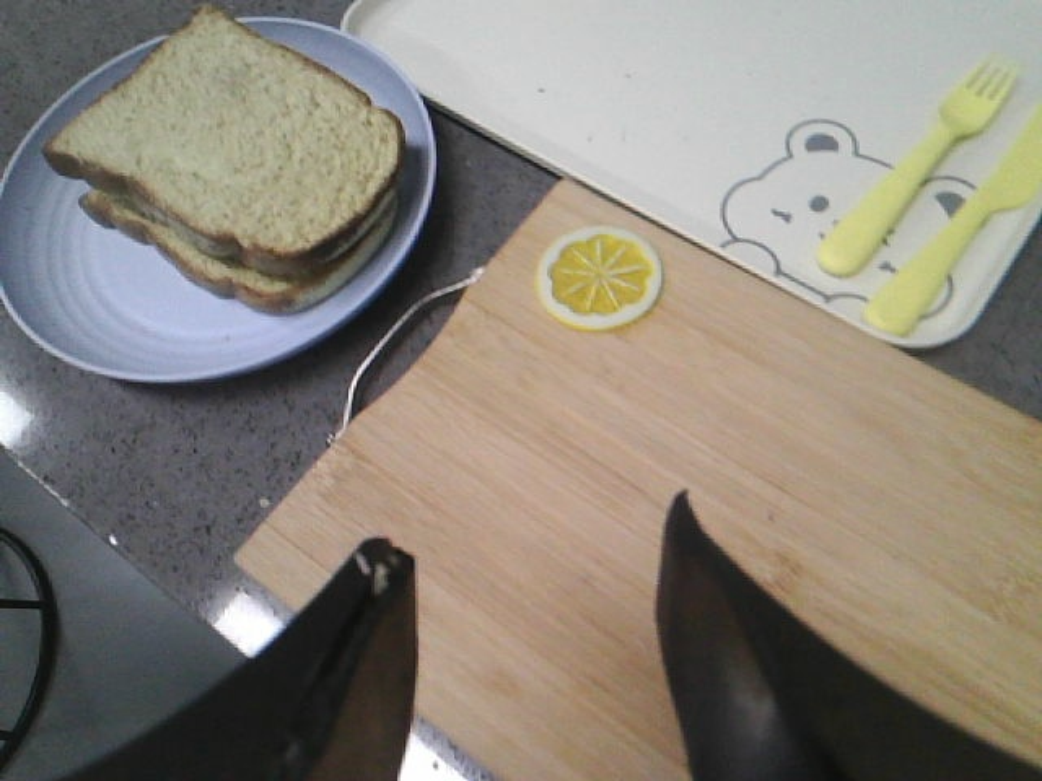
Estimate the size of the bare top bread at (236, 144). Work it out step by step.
Actual size ≈ 13.9 cm
Endpoints: (120, 81), (366, 214)
Size in the image = sqrt((366 - 120)^2 + (214 - 81)^2) = 280 px
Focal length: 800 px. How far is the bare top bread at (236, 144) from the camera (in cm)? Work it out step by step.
Depth = focal length * actual size / size in the image = 800 * 13.9 / 280 = 39.7 cm
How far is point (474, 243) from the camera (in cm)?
41.1
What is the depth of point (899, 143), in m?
0.41
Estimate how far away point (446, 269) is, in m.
0.41
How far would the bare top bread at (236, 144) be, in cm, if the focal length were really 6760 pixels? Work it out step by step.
Depth = focal length * actual size / size in the image = 6760 * 13.9 / 280 = 335.6 cm
